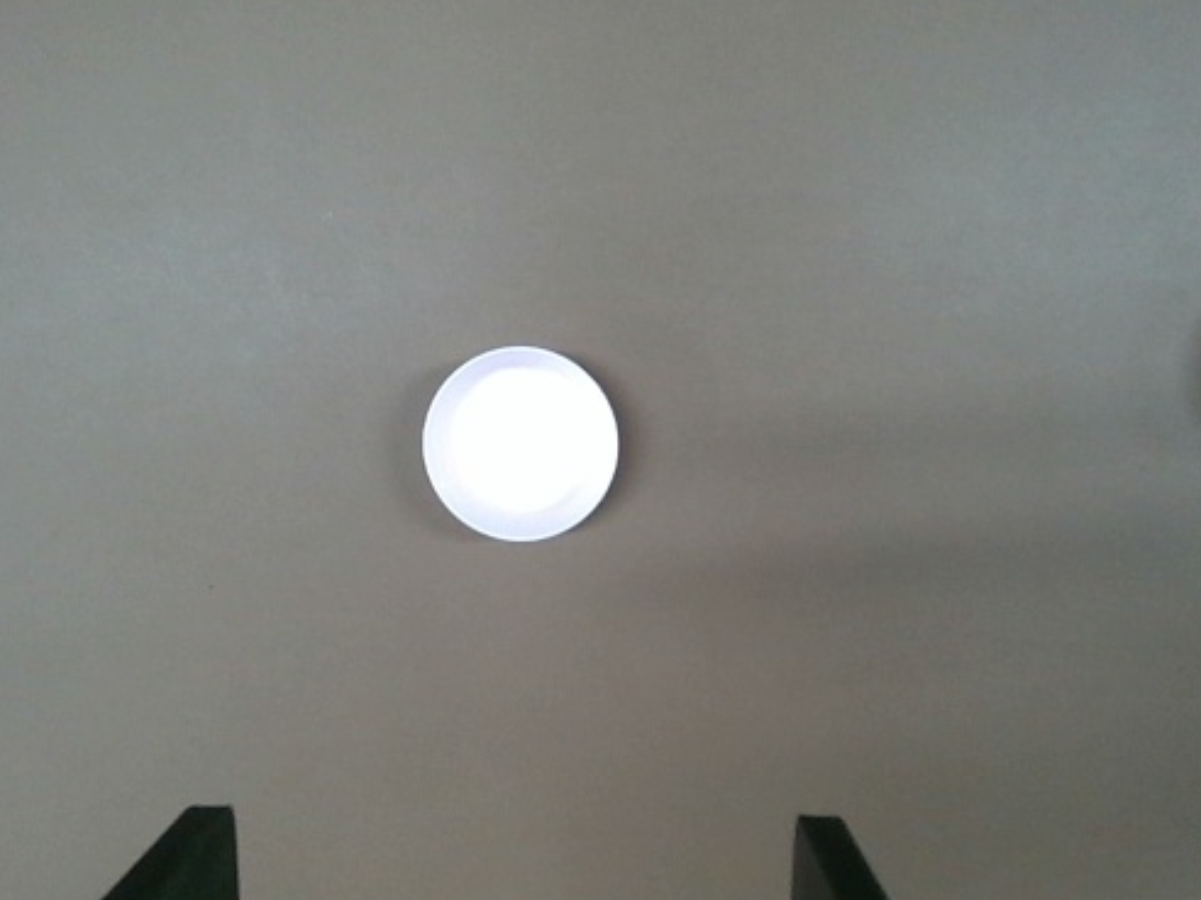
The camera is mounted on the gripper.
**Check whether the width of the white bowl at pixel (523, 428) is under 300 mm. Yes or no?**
yes

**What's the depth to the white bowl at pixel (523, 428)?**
Approximately 61.4 cm.

